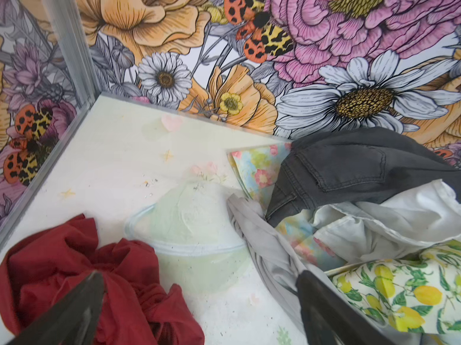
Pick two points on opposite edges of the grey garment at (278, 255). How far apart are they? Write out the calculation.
True span ≈ 7.1 cm
Edge pixels: (257, 270), (291, 247)
Span in the image = √((291 - 257)² + (270 - 247)²) = 41 px
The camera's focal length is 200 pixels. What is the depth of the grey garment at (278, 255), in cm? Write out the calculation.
Distance = focal length · true span / span in the image = 200 · 7.1 / 41 = 34.6 cm
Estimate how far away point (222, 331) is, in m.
0.298
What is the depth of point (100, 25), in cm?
40.4
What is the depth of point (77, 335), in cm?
8.0
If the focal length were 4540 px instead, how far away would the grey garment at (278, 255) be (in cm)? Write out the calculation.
Distance = focal length · true span / span in the image = 4540 · 7.1 / 41 = 786.2 cm
